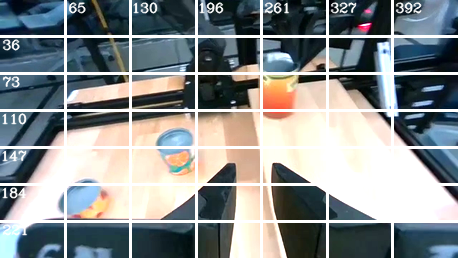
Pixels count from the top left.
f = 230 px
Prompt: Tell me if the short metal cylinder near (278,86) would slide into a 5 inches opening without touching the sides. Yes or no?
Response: yes

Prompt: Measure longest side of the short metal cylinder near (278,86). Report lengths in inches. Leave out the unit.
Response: 4.5

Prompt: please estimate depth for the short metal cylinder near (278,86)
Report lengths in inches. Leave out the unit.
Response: 15.0

